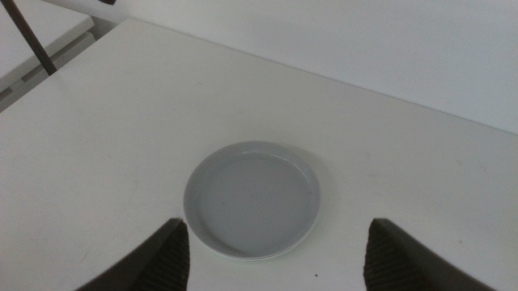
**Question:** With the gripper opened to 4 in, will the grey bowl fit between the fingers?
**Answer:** No

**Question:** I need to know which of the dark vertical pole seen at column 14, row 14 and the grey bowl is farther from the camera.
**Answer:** The dark vertical pole

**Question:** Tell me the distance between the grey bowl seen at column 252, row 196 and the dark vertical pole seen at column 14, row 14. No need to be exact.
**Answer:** Around 21 in

